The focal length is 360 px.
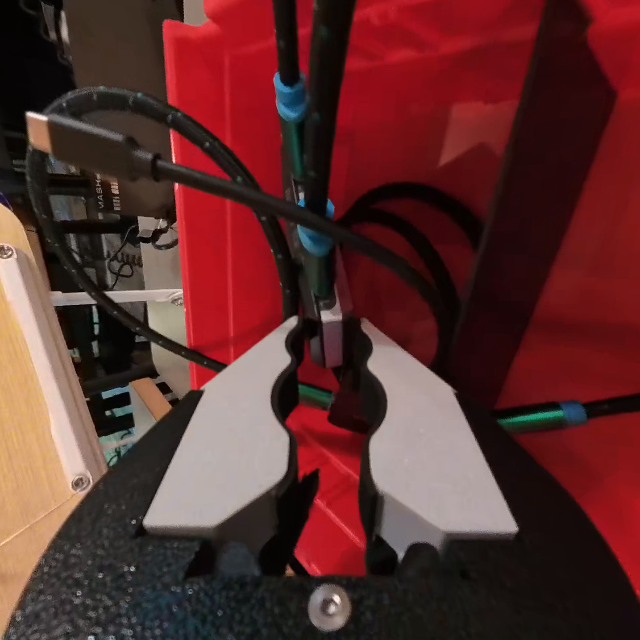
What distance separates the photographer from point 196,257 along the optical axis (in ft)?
0.667

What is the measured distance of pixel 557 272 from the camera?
152 mm

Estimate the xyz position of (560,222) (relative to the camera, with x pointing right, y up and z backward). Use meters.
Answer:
(0.090, 0.035, -0.138)

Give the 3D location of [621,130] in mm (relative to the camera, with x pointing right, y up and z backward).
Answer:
(106, 65, -133)

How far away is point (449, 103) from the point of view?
0.583 feet

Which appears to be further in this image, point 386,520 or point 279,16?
point 279,16

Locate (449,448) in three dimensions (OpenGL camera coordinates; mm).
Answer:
(28, -29, -76)

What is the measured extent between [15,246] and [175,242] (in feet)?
0.491

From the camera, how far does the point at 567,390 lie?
15.4 centimetres

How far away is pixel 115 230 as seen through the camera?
1808mm

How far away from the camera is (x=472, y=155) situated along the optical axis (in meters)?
0.173

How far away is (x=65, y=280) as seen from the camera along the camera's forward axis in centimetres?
150.8

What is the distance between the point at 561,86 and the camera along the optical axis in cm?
10.3

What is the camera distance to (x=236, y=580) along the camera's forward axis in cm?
4.8

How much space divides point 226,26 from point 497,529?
18.5 cm

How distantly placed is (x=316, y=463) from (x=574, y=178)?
0.604 ft

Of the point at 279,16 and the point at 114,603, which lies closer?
the point at 114,603

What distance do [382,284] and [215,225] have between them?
0.099 m

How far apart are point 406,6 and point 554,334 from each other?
0.426ft
